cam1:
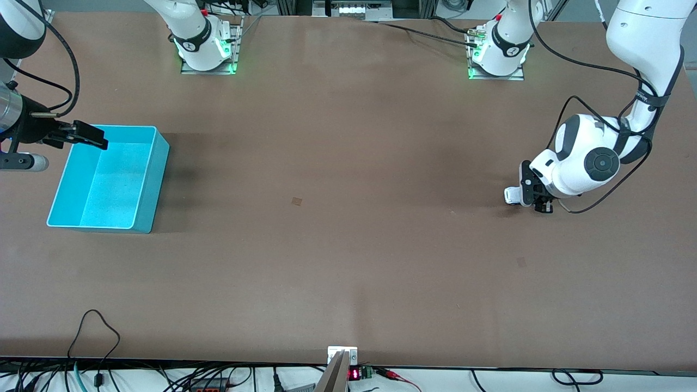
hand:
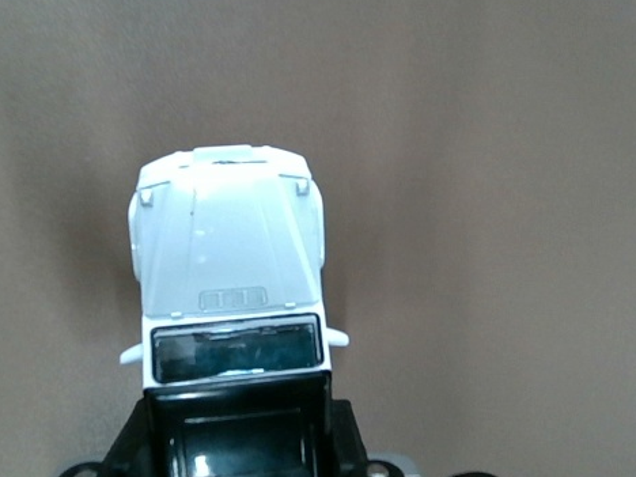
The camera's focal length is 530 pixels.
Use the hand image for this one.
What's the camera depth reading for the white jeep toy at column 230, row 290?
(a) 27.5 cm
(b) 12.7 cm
b
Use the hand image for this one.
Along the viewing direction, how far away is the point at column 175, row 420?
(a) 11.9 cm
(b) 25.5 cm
a
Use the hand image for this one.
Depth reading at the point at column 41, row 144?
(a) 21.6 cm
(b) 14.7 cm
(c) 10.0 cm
b
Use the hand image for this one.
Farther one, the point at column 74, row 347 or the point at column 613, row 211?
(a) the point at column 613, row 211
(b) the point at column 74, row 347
a
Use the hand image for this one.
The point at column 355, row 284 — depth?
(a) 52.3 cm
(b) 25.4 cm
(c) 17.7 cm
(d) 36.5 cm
c
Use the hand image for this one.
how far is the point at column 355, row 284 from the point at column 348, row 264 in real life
0.7 cm.
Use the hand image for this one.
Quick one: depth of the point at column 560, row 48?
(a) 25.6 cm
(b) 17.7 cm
b
